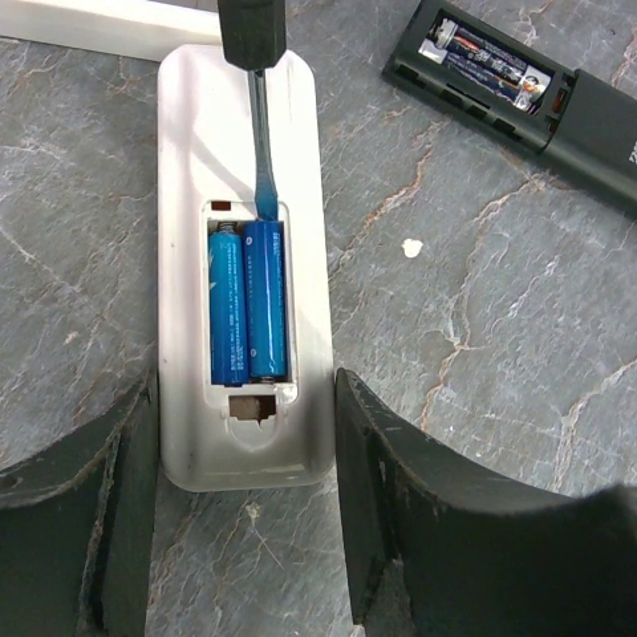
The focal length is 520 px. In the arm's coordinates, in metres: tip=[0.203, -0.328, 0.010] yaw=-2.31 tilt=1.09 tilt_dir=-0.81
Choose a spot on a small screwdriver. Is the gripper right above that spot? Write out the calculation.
Small screwdriver: at (254, 29)
Going straight down, the gripper lands at: (252, 387)
Error right in the picture ~ -0.008 m
Error up in the picture ~ 0.065 m
Picture right, in the arm's axes = (cos(yaw), sin(yaw)) = (cos(-2.31), sin(-2.31)) = (-0.674, -0.739)
Picture up, in the arm's axes = (-sin(yaw), cos(yaw)) = (0.739, -0.674)
Move = error right * picture right + error up * picture up = -0.008 * (-0.674, -0.739) + 0.065 * (0.739, -0.674) = (0.053, -0.038) m
Target = tip + move = (0.203, -0.328) + (0.053, -0.038) = (0.256, -0.366) m
Distance to move = sqrt(0.053**2 + (-0.038)**2) = 0.065 m
Lined up (within 0.02 m)? 0.065 >= 0.02, so no
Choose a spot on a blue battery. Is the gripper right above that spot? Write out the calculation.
Blue battery: at (262, 235)
Going straight down, the gripper lands at: (252, 387)
Error right in the picture ~ 0.001 m
Error up in the picture ~ 0.042 m
Picture right, in the arm's axes = (cos(yaw), sin(yaw)) = (cos(-2.31), sin(-2.31)) = (-0.674, -0.739)
Picture up, in the arm's axes = (-sin(yaw), cos(yaw)) = (0.739, -0.674)
Move = error right * picture right + error up * picture up = 0.001 * (-0.674, -0.739) + 0.042 * (0.739, -0.674) = (0.030, -0.029) m
Target = tip + move = (0.203, -0.328) + (0.030, -0.029) = (0.233, -0.357) m
Distance to move = sqrt(0.030**2 + (-0.029)**2) = 0.042 m
Lined up (within 0.02 m)? 0.042 >= 0.02, so no
